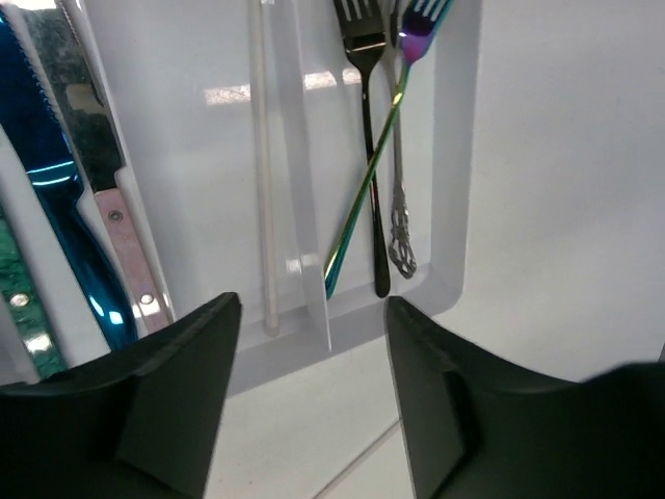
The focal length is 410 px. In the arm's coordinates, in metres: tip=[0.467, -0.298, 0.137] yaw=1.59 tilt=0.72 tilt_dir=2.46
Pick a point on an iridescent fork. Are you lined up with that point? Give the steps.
Iridescent fork: at (387, 127)
Where the gripper would land if it went straight down: (236, 234)
Error right in the image ≈ 0.085 m
Error up in the image ≈ 0.056 m
Image right, in the arm's axes = (cos(yaw), sin(yaw)) = (cos(1.59), sin(1.59)) = (-0.019, 1.000)
Image up, in the arm's axes = (-sin(yaw), cos(yaw)) = (-1.000, -0.019)
Move = error right × image right + error up × image up = 0.085 × (-0.019, 1.000) + 0.056 × (-1.000, -0.019) = (-0.058, 0.084) m
New position = tip + move = (0.467, -0.298) + (-0.058, 0.084) = (0.409, -0.214) m
Distance to move = √((-0.058)² + 0.084²) = 0.102 m
Lined up (within 0.02 m)? 0.102 ≥ 0.02, so no
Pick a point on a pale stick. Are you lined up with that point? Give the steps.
Pale stick: at (264, 166)
Where the gripper would land if it went straight down: (236, 234)
Error right in the image ≈ 0.017 m
Error up in the image ≈ 0.037 m
Image right, in the arm's axes = (cos(yaw), sin(yaw)) = (cos(1.59), sin(1.59)) = (-0.019, 1.000)
Image up, in the arm's axes = (-sin(yaw), cos(yaw)) = (-1.000, -0.019)
Move = error right × image right + error up × image up = 0.017 × (-0.019, 1.000) + 0.037 × (-1.000, -0.019) = (-0.037, 0.016) m
New position = tip + move = (0.467, -0.298) + (-0.037, 0.016) = (0.430, -0.282) m
Distance to move = √((-0.037)² + 0.016²) = 0.040 m
Lined up (within 0.02 m)? 0.040 ≥ 0.02, so no
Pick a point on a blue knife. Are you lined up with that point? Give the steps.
Blue knife: at (47, 199)
Where the gripper would land if it went straight down: (236, 234)
Error right in the image ≈ -0.084 m
Error up in the image ≈ 0.031 m
Image right, in the arm's axes = (cos(yaw), sin(yaw)) = (cos(1.59), sin(1.59)) = (-0.019, 1.000)
Image up, in the arm's axes = (-sin(yaw), cos(yaw)) = (-1.000, -0.019)
Move = error right × image right + error up × image up = -0.084 × (-0.019, 1.000) + 0.031 × (-1.000, -0.019) = (-0.029, -0.085) m
New position = tip + move = (0.467, -0.298) + (-0.029, -0.085) = (0.438, -0.383) m
Distance to move = √((-0.029)² + (-0.085)²) = 0.090 m
Lined up (within 0.02 m)? 0.090 ≥ 0.02, so no
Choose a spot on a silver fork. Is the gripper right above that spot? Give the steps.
Silver fork: at (398, 208)
Where the gripper would land if it went straight down: (236, 234)
Error right in the image ≈ 0.102 m
Error up in the image ≈ 0.006 m
Image right, in the arm's axes = (cos(yaw), sin(yaw)) = (cos(1.59), sin(1.59)) = (-0.019, 1.000)
Image up, in the arm's axes = (-sin(yaw), cos(yaw)) = (-1.000, -0.019)
Move = error right × image right + error up × image up = 0.102 × (-0.019, 1.000) + 0.006 × (-1.000, -0.019) = (-0.008, 0.102) m
New position = tip + move = (0.467, -0.298) + (-0.008, 0.102) = (0.459, -0.196) m
Distance to move = √((-0.008)² + 0.102²) = 0.102 m
Lined up (within 0.02 m)? 0.102 ≥ 0.02, so no
